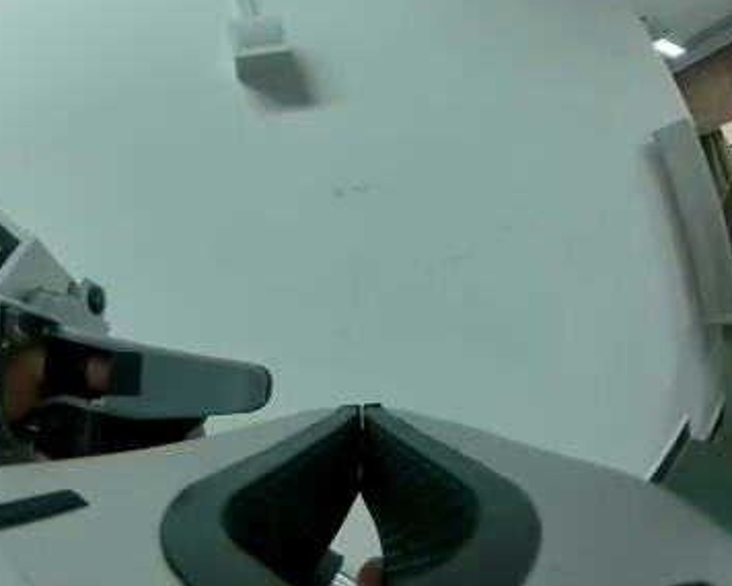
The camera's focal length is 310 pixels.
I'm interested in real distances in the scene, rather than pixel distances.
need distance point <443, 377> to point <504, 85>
59.7 cm

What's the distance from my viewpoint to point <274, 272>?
40.4 cm

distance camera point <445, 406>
47.8 cm

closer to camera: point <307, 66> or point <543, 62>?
Point <307, 66>

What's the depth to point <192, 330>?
37.2 cm

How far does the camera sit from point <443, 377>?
47.7 cm

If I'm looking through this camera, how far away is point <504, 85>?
53.6 cm

